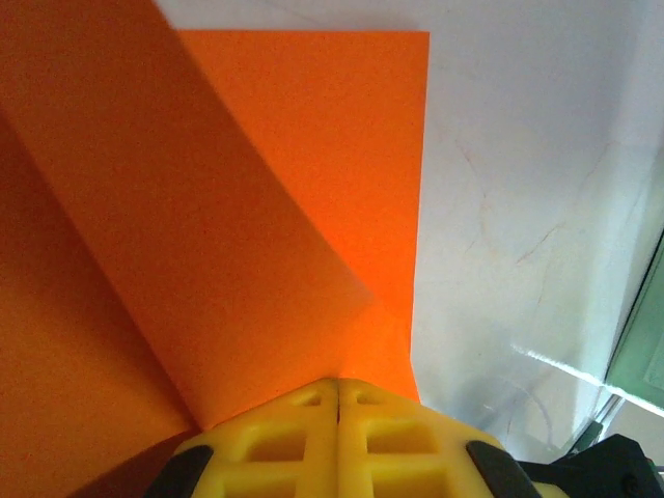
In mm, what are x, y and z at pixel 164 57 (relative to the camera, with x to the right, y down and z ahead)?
(-21, -23, 49)

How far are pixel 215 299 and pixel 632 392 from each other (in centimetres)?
46.0

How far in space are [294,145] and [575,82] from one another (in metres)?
0.121

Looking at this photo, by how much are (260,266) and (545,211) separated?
0.415 feet

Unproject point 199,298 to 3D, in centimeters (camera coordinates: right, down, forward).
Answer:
(-2.0, 0.8, 6.2)

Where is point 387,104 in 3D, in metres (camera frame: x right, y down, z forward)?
(0.010, -0.027, 0.077)

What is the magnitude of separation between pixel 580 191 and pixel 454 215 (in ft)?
0.332

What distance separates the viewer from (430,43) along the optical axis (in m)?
0.081

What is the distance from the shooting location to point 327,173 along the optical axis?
0.072 m

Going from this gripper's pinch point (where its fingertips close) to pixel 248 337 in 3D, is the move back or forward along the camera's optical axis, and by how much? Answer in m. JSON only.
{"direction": "back", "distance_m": 0.023}

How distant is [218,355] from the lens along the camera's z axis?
67 mm

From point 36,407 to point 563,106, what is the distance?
0.158 m

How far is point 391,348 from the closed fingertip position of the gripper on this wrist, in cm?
1.9

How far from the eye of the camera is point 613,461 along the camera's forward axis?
13.9 cm

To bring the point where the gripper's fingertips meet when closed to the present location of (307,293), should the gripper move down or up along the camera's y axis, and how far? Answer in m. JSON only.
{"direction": "up", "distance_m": 0.026}

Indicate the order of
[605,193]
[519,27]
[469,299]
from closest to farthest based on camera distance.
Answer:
[519,27] → [469,299] → [605,193]

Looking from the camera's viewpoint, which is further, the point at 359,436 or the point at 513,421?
the point at 513,421

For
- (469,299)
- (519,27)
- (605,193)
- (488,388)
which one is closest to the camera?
(519,27)

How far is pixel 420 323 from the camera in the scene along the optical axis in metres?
0.113

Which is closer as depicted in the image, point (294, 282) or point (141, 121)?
point (141, 121)

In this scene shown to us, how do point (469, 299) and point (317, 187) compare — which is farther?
point (469, 299)

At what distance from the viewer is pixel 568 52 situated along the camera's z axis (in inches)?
4.96

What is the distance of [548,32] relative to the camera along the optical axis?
114 millimetres

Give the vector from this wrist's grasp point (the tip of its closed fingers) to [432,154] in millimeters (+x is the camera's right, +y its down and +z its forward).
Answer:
(21, -57, 0)

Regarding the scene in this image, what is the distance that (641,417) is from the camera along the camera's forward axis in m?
0.600

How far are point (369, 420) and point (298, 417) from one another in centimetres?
1.3

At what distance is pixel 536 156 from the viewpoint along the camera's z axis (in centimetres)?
13.3
